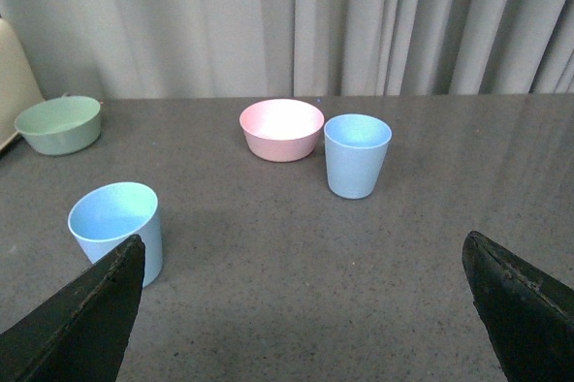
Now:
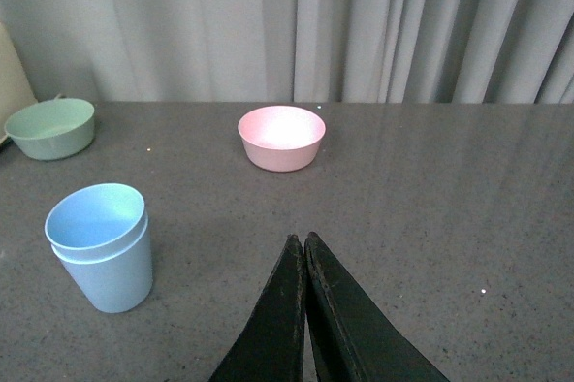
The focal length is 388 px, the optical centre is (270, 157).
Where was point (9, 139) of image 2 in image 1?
[19, 135]
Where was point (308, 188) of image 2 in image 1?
[309, 177]
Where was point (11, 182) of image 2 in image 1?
[22, 177]
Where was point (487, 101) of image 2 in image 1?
[482, 91]
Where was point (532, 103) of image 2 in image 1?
[527, 92]
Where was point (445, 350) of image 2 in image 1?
[440, 323]
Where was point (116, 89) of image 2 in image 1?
[121, 87]
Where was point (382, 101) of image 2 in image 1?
[380, 93]
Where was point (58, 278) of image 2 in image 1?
[71, 264]
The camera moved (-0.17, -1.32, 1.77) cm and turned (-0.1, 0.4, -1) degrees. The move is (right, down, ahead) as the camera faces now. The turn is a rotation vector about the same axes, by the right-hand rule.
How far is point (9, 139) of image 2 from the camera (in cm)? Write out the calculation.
In image 1: (19, 135)
Lens distortion: small
With the camera's turn undone = (19, 135) rotated by (0.1, -0.4, 1) degrees = (16, 130)
Shift in y = 130 - 139 = -9 px, too small to triangulate
Estimated depth ≈ 59.0 cm
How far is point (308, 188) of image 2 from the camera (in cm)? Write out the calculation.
In image 1: (309, 177)
Lens distortion: small
With the camera's turn undone = (309, 177) rotated by (0.1, -0.4, 1) degrees = (306, 177)
Shift in y = 177 - 188 = -11 px
Pixels from centre = 177 - 157 = 20 px
Depth = (focal length × move down - pixels from centre × move ahead) / shift = (388 × (-1.32) - 20 × 1.77) / (-11) = (-512.16 - 35.4) / (-11) = -547.56 / (-11) = 49.8 cm
